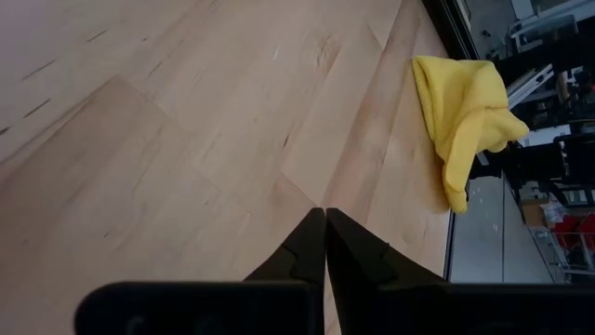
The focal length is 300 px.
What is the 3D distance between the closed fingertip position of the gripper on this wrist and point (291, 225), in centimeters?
7.5

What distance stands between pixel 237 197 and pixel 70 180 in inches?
2.83

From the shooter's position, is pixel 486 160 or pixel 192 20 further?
pixel 486 160

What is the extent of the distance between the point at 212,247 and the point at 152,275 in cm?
2.9

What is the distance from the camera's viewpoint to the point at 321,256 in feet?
0.22

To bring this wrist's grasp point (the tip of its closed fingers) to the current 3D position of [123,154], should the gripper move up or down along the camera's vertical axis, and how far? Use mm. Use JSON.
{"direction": "up", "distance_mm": 26}

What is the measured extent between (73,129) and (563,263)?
5630 millimetres

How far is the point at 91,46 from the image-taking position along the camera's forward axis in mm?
119

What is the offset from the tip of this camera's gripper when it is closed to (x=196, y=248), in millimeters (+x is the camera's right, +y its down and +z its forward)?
(-58, 17, 29)

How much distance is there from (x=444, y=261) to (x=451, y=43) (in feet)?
1.02

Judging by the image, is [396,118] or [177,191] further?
[396,118]

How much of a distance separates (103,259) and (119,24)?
0.319 feet

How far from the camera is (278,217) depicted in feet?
0.58

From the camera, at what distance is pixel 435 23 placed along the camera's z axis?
1.363 feet

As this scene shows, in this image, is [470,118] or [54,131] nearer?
[54,131]

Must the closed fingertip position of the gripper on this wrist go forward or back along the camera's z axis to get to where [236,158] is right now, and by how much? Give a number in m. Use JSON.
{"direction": "forward", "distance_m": 0.051}

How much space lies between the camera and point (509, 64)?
42.9 cm

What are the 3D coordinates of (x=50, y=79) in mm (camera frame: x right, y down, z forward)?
(-91, -33, 109)

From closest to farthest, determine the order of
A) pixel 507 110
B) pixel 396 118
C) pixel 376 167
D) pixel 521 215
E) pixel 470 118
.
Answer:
pixel 376 167
pixel 396 118
pixel 470 118
pixel 507 110
pixel 521 215

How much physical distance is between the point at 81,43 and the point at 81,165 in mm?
48

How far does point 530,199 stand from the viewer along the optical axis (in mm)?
3988

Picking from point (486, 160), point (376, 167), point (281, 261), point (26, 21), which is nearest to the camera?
point (281, 261)

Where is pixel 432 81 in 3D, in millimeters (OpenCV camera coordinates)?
(148, -99, 334)

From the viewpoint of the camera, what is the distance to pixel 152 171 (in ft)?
0.42

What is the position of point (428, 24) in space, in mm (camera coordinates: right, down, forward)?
(172, -195, 399)

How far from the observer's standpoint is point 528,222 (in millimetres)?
4062

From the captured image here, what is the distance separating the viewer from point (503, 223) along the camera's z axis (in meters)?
3.34
